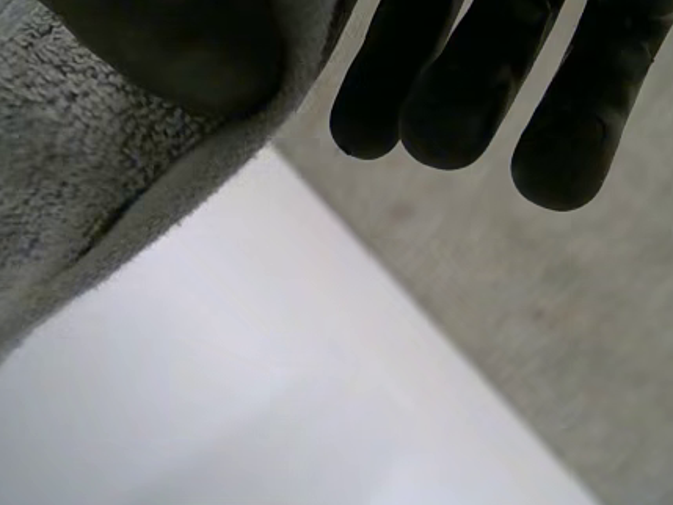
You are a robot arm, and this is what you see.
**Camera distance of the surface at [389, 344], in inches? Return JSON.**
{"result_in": 26.7}

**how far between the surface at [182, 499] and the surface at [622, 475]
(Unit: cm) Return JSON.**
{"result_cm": 50.3}

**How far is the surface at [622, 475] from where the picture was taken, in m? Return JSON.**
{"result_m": 0.690}

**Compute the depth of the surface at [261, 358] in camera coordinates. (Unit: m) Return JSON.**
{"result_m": 0.552}

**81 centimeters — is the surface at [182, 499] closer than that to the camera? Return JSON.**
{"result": true}

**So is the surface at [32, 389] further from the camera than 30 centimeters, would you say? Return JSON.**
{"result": true}

